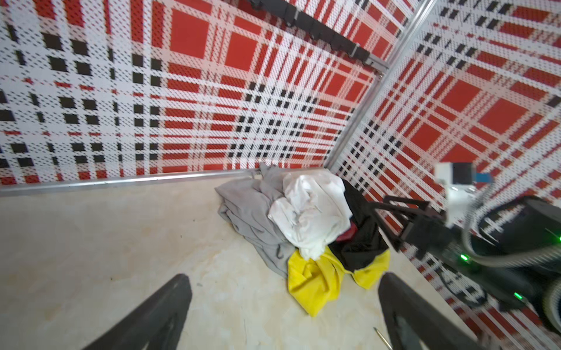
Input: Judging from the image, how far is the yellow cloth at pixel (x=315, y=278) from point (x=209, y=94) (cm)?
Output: About 49.6 cm, straight-line.
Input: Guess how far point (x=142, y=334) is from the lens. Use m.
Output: About 0.064 m.
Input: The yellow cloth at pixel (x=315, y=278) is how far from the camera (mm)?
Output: Its depth is about 451 mm.
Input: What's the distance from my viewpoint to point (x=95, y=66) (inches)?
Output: Close to 14.1 in.
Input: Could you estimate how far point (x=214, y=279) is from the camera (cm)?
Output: Roughly 40.7 cm from the viewpoint.
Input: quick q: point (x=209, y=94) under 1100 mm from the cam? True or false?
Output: True
